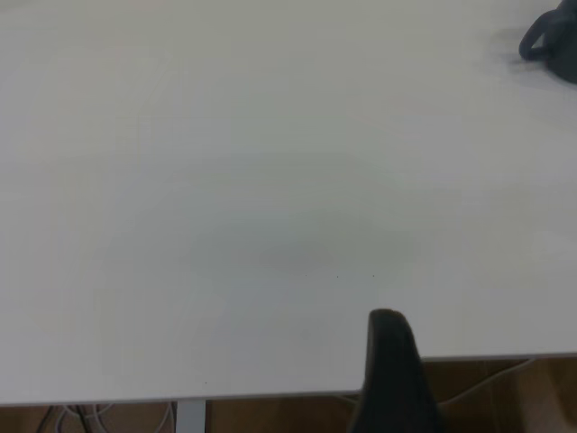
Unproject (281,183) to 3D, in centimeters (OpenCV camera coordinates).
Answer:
(-1.3, -3.9, 53.6)

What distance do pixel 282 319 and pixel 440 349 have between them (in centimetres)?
13.5

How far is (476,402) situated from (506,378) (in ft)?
0.270

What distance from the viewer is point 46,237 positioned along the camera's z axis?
51.5 cm

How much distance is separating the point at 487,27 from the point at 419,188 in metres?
0.223

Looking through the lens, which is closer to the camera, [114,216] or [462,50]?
[114,216]

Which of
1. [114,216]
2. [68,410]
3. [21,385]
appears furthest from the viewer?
[68,410]

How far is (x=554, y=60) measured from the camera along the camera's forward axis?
57.7 centimetres

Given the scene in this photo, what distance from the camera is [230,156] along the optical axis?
550 millimetres

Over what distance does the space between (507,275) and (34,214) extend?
438 mm

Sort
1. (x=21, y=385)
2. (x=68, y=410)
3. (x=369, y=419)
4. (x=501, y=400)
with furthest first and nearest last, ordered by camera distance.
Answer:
(x=501, y=400) > (x=68, y=410) > (x=21, y=385) > (x=369, y=419)

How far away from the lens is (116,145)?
55.7cm

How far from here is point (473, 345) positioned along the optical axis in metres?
0.467

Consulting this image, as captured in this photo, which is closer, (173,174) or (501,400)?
(173,174)

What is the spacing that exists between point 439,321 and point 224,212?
21.9 centimetres

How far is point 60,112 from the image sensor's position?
575 mm

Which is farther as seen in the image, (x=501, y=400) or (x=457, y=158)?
(x=501, y=400)

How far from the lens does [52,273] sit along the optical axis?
0.500 meters

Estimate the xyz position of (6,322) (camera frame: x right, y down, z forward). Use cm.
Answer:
(-24.8, 8.6, 48.2)

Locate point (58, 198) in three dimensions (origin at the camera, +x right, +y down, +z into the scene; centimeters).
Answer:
(-22.6, -2.4, 53.3)

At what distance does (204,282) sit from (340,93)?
246 mm

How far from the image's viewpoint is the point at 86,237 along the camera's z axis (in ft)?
1.688

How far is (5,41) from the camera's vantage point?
2.026ft
